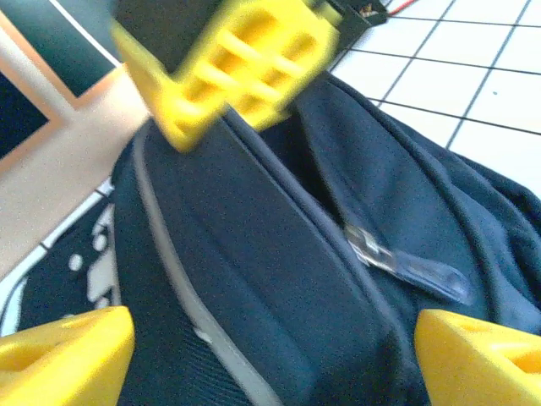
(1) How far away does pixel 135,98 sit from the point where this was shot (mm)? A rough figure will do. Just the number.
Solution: 483
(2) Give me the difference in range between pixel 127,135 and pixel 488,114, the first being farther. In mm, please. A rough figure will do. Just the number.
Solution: 109
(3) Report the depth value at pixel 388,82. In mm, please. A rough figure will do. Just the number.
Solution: 458
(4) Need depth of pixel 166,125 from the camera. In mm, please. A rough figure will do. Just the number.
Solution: 102
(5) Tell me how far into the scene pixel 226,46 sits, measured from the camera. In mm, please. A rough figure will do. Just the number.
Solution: 82
